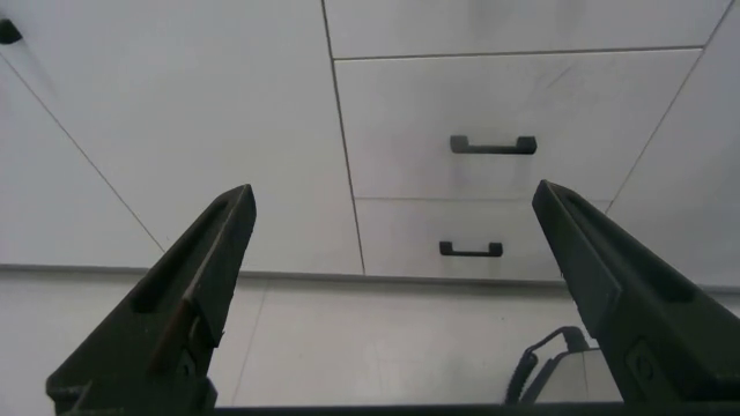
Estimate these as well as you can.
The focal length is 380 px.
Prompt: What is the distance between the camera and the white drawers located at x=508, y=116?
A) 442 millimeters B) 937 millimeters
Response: A) 442 millimeters

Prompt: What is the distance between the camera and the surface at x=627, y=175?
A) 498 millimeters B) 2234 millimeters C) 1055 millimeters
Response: A) 498 millimeters

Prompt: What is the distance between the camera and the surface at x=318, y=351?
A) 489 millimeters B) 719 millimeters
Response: B) 719 millimeters

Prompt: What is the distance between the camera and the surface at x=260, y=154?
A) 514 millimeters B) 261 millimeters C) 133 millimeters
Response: A) 514 millimeters

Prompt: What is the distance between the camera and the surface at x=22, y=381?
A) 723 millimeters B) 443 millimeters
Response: A) 723 millimeters

